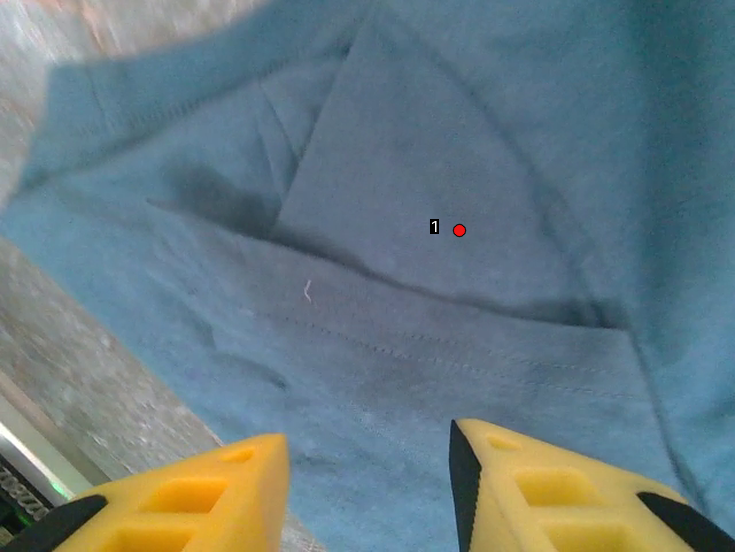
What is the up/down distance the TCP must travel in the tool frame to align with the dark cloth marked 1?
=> 2.4 centimetres up
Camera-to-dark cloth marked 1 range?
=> Approx. 14.0 centimetres
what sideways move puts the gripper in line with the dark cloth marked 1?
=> 2.8 centimetres right
